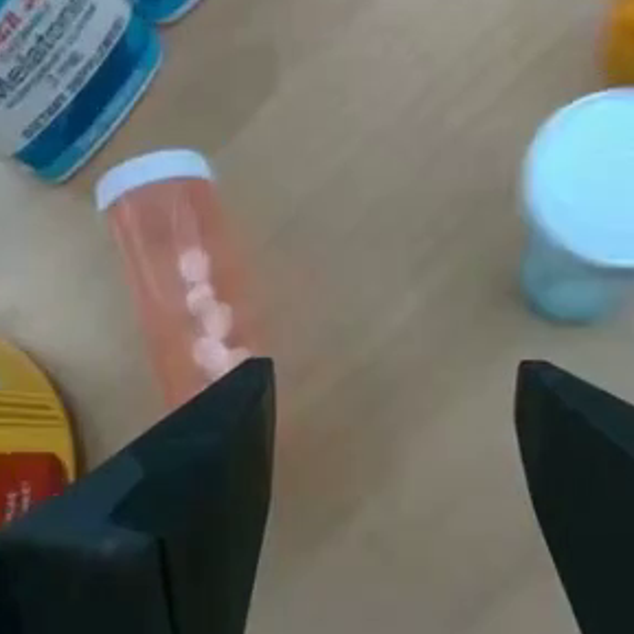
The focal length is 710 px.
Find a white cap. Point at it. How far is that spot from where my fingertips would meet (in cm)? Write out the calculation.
Where the fingertips would meet: at (399, 389), depth: about 11.0 cm
White cap: at (626, 167), depth: about 9.7 cm
Ahead = object depth - fingertip depth = 9.7 - 11.0 = -1.3 cm
Right of the fingertips: about 3.0 cm
Down from the fingertips: about -3.2 cm
Straight-line distance = sqrt(ahead^2 + right^2 + down^2) = sqrt((-1.3)^2 + 3.0^2 + (-3.2)^2) = 4.6 cm
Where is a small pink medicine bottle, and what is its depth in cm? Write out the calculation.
Location: (154, 194)
Opposite edges: (131, 290), (233, 255)
Apparent size = sqrt((233 - 131)^2 + (290 - 255)^2) = 108 px
Real size: about 2.5 cm
Depth = focal length * real size / apparent size = 710 * 2.5 / 108 = 16.4 cm
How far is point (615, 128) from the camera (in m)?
0.098
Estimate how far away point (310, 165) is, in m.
0.175
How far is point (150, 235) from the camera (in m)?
0.161
